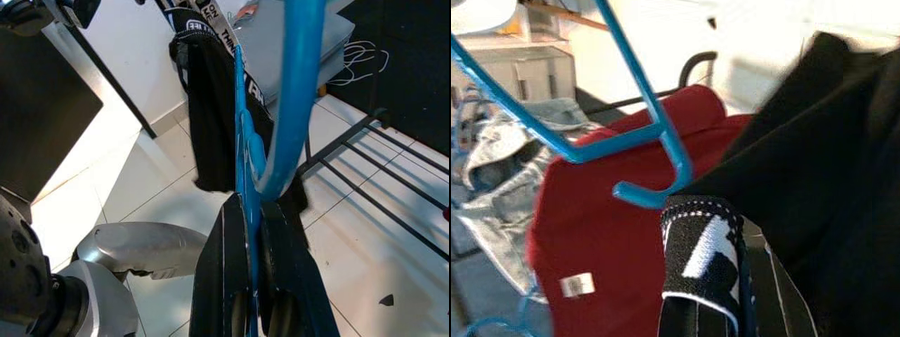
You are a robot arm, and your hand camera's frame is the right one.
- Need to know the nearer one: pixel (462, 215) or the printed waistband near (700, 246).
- That would be the printed waistband near (700, 246).
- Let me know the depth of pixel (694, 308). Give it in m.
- It's 0.066 metres away.
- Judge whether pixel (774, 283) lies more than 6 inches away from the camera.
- No
